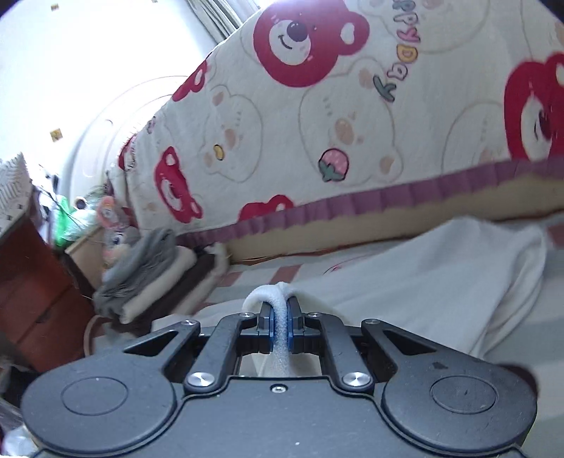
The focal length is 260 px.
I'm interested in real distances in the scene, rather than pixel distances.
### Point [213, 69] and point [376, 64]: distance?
Somewhere around 38.2 cm.

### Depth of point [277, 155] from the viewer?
Depth: 54.6 cm.

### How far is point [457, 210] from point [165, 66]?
My estimate is 218.3 cm.

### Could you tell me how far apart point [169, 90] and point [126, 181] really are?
Straight line: 113.4 cm.

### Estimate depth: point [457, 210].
That's 42.0 cm.

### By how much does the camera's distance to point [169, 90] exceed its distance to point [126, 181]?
Something like 66.6 cm.

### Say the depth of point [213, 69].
Looks like 51.6 cm.

